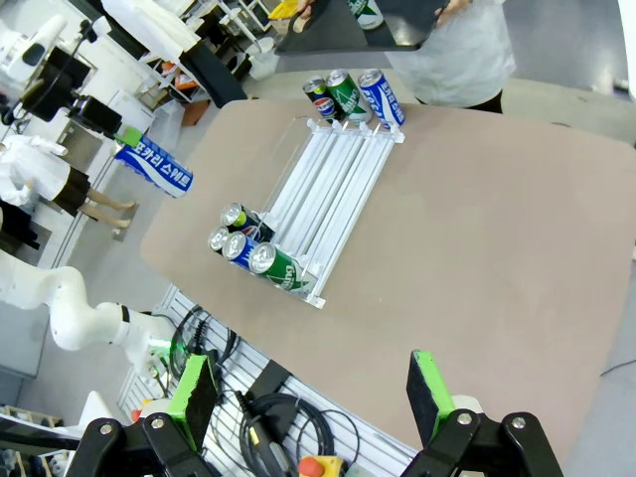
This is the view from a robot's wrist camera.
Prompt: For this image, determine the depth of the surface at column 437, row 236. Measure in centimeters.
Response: 57.8 cm

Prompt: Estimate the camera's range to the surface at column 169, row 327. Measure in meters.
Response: 1.012 m

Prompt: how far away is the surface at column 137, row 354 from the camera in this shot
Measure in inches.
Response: 36.2 in

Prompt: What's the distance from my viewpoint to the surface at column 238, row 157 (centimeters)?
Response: 96.2 cm

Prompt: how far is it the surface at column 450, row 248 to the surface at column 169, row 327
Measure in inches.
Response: 32.9 in

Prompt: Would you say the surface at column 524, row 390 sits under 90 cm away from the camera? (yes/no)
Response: Yes

